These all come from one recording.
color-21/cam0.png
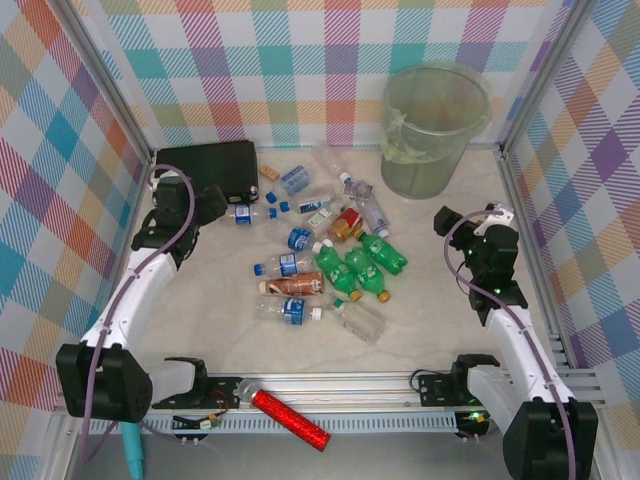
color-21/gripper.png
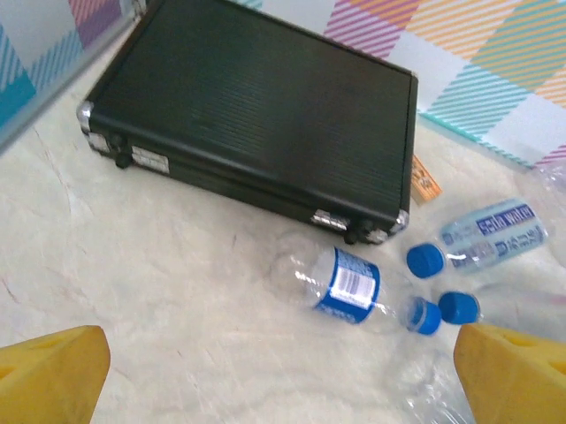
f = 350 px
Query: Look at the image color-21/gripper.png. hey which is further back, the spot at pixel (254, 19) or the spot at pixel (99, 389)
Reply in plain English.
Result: The spot at pixel (254, 19) is further away.
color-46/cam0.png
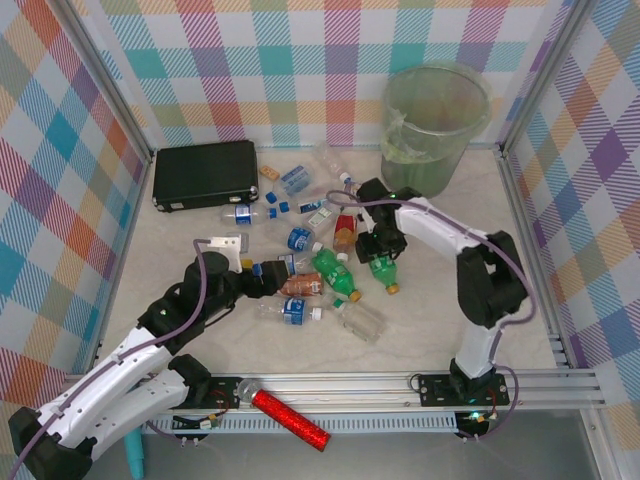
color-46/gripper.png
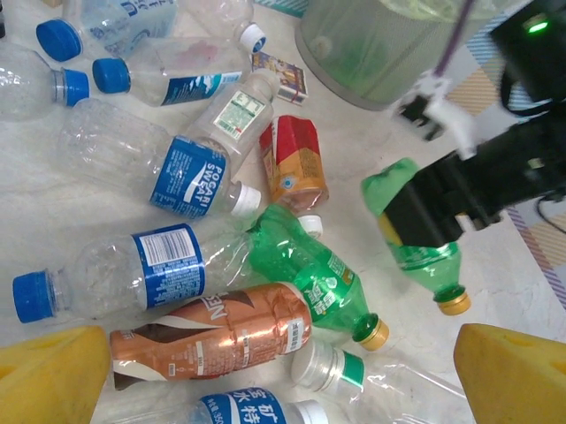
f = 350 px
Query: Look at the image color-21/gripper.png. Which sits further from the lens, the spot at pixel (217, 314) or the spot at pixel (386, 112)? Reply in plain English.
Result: That's the spot at pixel (386, 112).
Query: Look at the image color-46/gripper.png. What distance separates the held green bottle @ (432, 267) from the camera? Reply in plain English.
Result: About 0.328 m.
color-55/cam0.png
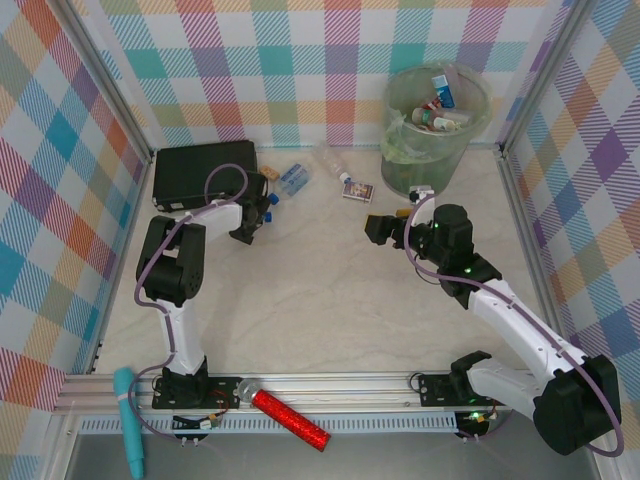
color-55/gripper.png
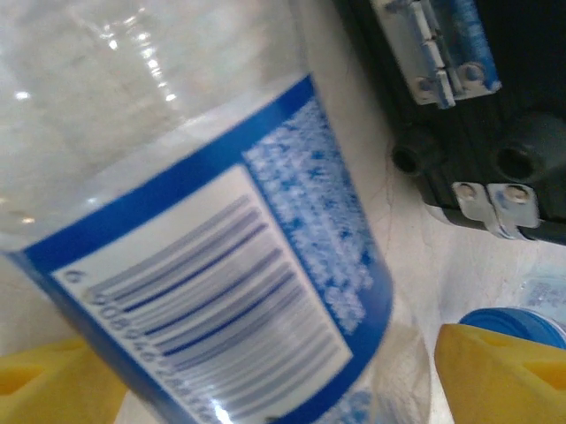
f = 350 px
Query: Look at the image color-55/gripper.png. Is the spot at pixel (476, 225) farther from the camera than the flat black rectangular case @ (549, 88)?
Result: yes
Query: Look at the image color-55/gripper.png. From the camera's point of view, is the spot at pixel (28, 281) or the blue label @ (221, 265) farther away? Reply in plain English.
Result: Probably the spot at pixel (28, 281).
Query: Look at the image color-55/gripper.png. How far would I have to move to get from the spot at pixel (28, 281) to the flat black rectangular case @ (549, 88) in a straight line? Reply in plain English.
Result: 0.117 m or so.
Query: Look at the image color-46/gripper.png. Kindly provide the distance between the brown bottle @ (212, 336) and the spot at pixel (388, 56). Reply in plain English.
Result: Somewhere around 0.437 m.
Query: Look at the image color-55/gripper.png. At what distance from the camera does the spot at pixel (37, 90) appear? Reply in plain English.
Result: The spot at pixel (37, 90) sits about 0.077 m away.
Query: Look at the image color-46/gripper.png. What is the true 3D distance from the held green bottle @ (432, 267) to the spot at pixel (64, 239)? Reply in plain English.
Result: It's about 0.318 m.
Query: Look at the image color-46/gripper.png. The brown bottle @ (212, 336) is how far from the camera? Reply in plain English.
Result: 0.227 m, roughly.
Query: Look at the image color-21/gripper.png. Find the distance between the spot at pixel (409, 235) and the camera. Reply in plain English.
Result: Maybe 0.377 m.
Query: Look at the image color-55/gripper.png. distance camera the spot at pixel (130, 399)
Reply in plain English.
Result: I'd say 0.094 m.
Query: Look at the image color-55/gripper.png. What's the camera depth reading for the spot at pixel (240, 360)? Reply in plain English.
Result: Somewhere near 0.061 m.
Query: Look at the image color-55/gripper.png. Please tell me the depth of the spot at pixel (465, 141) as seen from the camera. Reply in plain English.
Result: Roughly 0.083 m from the viewpoint.
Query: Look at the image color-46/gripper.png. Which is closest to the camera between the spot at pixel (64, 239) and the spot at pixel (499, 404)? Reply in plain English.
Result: That's the spot at pixel (499, 404).
